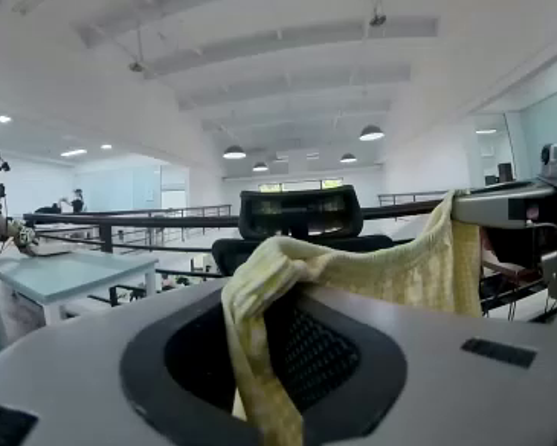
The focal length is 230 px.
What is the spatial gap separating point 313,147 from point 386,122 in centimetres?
260.2

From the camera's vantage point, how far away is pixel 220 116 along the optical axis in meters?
5.748

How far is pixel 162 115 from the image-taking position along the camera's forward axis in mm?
4441

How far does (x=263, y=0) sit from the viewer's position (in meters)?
2.250

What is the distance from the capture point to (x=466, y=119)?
3438 millimetres

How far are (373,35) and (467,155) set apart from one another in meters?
2.836

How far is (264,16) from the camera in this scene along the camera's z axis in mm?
2585

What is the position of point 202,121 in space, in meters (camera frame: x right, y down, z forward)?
(-2.178, -2.841, 5.888)

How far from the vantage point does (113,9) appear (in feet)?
5.824

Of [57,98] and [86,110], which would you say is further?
[86,110]

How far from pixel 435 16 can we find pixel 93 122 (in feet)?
20.167

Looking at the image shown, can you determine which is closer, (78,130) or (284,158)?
(78,130)

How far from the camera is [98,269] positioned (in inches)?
47.75

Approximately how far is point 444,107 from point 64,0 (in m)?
6.625

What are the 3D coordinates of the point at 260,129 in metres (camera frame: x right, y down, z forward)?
(-0.489, -2.611, 6.073)

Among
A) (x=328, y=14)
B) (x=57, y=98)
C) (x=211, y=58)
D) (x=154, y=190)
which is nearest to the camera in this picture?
(x=57, y=98)

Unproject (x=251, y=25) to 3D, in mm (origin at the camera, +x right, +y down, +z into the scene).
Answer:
(-377, -3097, 2767)

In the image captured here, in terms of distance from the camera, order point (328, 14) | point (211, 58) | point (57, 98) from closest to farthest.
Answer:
point (57, 98) → point (328, 14) → point (211, 58)

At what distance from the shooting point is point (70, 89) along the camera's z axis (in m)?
2.287

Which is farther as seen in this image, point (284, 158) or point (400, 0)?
point (284, 158)

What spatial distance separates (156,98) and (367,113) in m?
5.477

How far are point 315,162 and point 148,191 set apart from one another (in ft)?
15.168

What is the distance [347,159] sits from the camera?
6188mm
